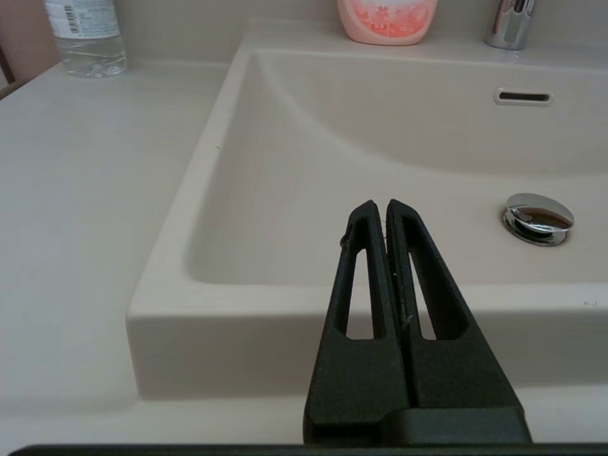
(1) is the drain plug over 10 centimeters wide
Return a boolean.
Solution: false
